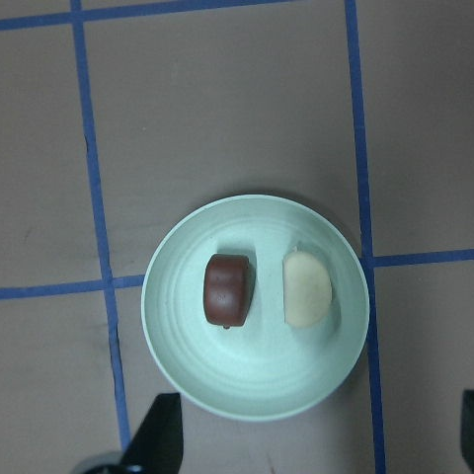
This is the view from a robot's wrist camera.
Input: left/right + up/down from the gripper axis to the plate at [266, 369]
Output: left by 0.029 meters; down by 0.095 meters
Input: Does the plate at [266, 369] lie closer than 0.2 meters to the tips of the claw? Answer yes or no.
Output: no
